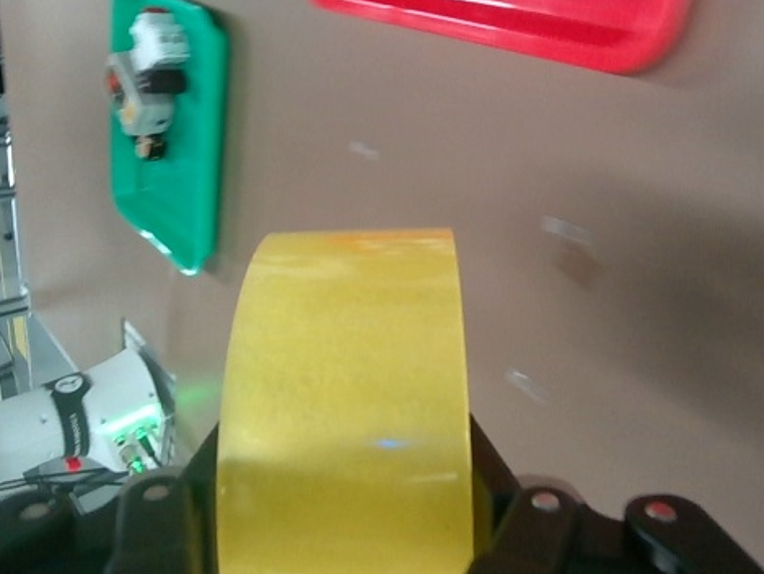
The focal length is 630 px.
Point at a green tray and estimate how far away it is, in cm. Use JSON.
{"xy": [165, 198], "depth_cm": 87.1}
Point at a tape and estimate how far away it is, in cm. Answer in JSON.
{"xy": [347, 452], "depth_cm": 12.3}
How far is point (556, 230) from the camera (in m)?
0.445
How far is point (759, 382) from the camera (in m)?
0.364
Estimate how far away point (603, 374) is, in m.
0.437
